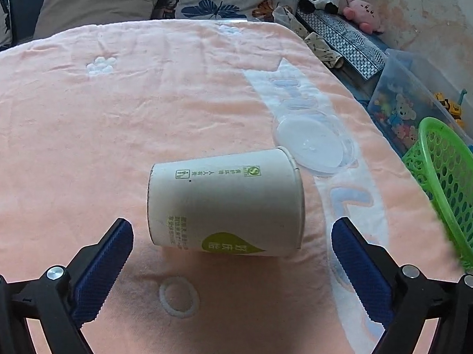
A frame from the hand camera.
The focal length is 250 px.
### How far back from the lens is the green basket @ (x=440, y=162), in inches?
14.0 in

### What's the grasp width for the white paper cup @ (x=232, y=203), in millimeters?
56 mm

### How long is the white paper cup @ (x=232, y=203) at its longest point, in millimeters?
84 mm

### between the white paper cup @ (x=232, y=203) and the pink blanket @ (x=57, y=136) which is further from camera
The pink blanket

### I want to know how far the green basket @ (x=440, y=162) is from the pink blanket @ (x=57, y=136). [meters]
0.591 m

